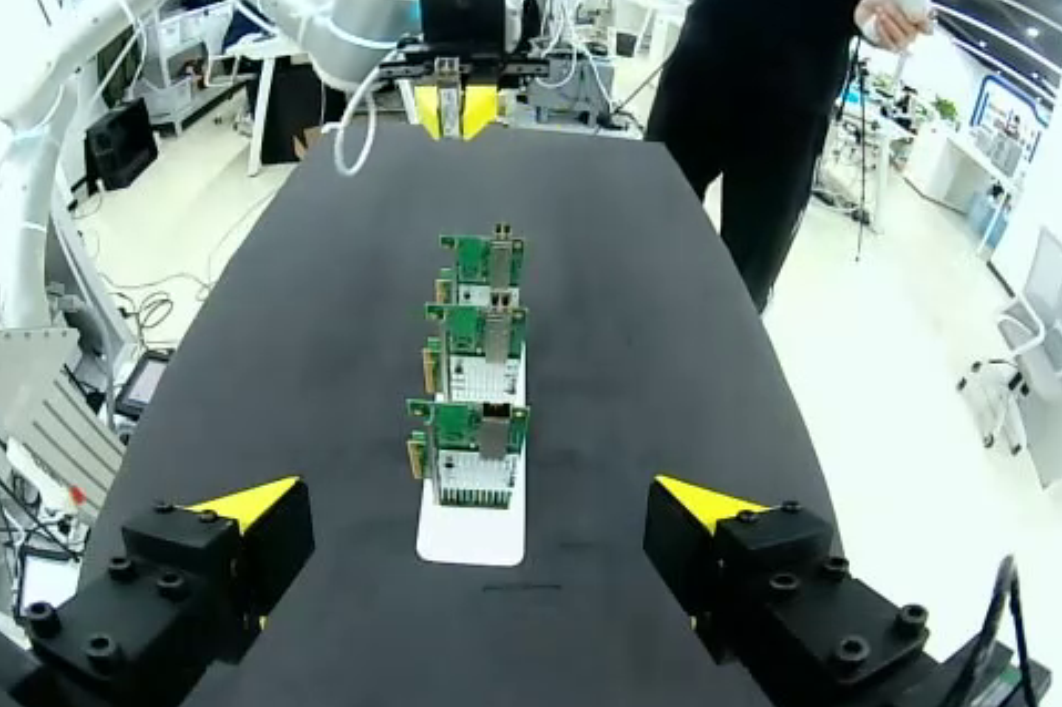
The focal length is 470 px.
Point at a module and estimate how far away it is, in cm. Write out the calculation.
Position in the image: (468, 446)
Edges: (408, 451), (519, 457)
Size in pixels = √((519 - 408)² + (457 - 451)²) = 111 px
Physical size ≈ 6.5 cm
Depth = focal length × physical size / size in pixels = 470 × 6.5 / 111 = 27.5 cm
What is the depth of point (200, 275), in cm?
170.2
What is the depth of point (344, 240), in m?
0.58
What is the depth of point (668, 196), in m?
0.69
